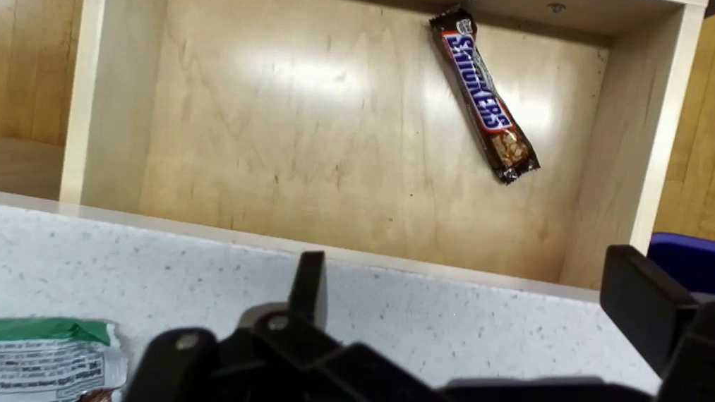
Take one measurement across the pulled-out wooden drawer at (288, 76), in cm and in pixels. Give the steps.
True span ≈ 36.4 cm
Endpoints: (80, 43), (672, 139)
Span in pixels = √((672 − 80)² + (139 − 43)²) = 600 px
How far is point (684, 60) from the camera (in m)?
0.314
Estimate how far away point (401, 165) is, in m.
0.410
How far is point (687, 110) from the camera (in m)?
1.084
